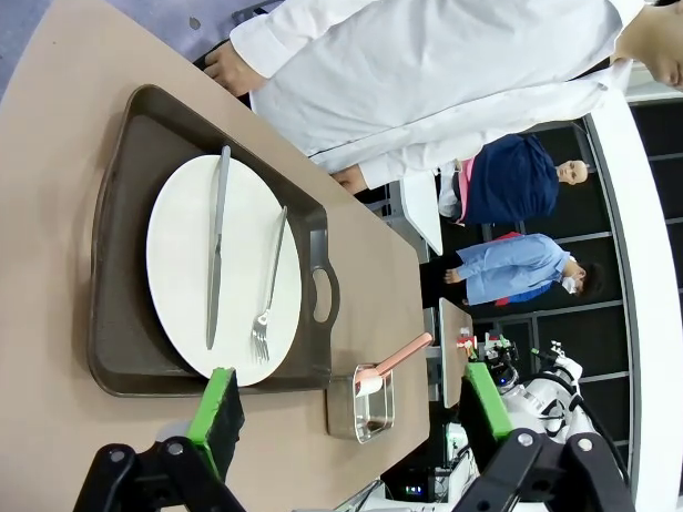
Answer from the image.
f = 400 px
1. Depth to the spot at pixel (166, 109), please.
About 36.6 cm.
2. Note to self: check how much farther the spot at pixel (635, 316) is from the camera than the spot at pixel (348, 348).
About 298.0 cm.
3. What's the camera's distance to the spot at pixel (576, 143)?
About 465.3 cm.
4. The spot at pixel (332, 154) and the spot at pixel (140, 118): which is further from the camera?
The spot at pixel (332, 154).
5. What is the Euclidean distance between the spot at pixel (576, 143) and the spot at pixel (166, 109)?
About 560.4 cm.
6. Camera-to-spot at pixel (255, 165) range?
About 49.5 cm.
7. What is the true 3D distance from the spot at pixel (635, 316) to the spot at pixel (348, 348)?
About 450.8 cm.
